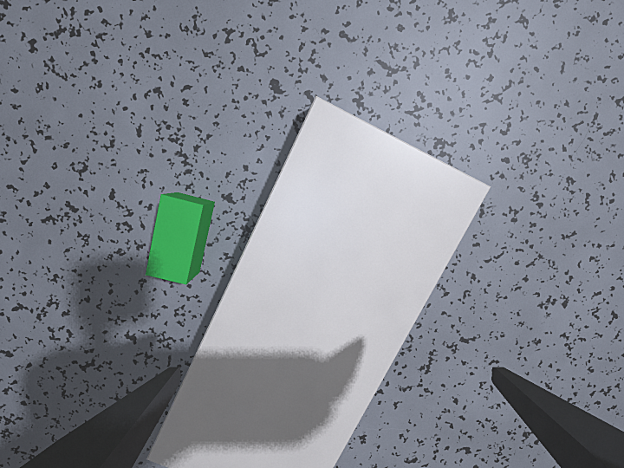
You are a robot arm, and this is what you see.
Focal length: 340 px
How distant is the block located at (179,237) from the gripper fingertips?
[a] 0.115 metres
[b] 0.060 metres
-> [a]
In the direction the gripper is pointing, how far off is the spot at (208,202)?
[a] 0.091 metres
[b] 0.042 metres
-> [a]
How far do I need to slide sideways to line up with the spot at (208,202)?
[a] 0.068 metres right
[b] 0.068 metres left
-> [b]
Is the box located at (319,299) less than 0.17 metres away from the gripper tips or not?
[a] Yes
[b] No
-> [a]
